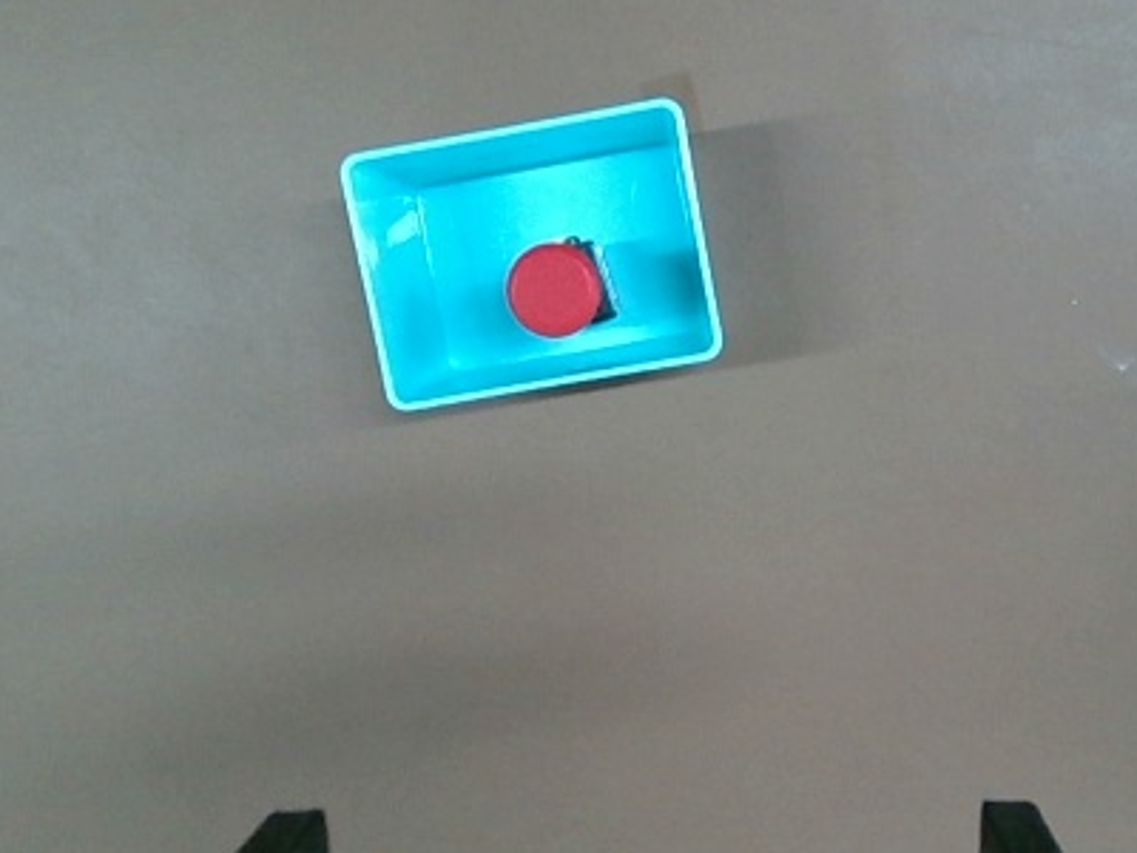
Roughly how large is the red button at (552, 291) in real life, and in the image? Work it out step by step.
Physical size ≈ 4.0 cm
Endpoints: (513, 311), (599, 268)
Apparent size = √((599 - 513)² + (311 - 268)²) = 96 px
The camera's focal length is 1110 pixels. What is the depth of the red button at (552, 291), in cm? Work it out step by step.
Distance from the camera = focal length · physical size / apparent size = 1110 · 4.0 / 96 = 46.2 cm
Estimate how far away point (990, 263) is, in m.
0.524
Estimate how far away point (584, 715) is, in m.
0.558
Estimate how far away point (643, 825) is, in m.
0.566
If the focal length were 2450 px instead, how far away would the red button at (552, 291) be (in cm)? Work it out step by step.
Distance from the camera = focal length · physical size / apparent size = 2450 · 4.0 / 96 = 102.1 cm
